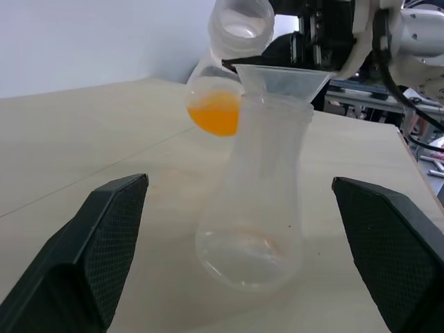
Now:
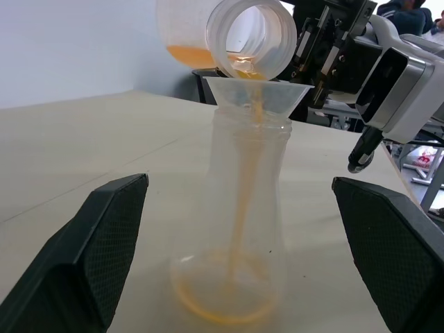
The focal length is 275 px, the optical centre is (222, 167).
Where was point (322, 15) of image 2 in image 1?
out of view
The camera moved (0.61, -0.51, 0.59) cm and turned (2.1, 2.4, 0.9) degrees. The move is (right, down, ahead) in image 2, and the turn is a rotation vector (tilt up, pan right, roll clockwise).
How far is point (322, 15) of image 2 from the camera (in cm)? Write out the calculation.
Match in image 1: out of view, so can't triangulate
Estimated depth ≈ 16.8 cm
